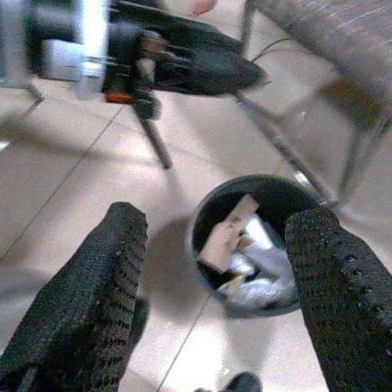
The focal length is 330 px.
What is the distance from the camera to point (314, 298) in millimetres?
83

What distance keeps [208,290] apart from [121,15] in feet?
1.40

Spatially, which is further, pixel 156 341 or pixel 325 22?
pixel 156 341

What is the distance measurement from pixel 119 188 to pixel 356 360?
2.794 ft

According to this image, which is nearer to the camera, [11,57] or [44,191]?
[11,57]

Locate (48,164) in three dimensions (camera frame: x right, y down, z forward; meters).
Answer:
(-0.424, -0.090, 0.951)

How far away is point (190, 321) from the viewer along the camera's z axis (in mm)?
717

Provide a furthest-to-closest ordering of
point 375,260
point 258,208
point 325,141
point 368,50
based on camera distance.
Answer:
point 325,141 → point 258,208 → point 368,50 → point 375,260

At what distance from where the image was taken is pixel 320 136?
86.3cm

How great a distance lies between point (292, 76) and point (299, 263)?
37.96 inches

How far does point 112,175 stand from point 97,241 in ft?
2.80

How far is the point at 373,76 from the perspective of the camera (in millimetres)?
443

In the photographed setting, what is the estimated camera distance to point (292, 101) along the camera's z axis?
91.9 cm

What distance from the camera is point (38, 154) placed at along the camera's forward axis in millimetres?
972

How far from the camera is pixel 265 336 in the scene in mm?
679

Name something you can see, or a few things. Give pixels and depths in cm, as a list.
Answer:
- bin (205, 214): 58.6 cm

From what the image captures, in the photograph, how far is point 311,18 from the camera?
501 mm

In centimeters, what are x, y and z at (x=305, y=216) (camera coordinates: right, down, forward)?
(3.2, 0.6, 9.7)
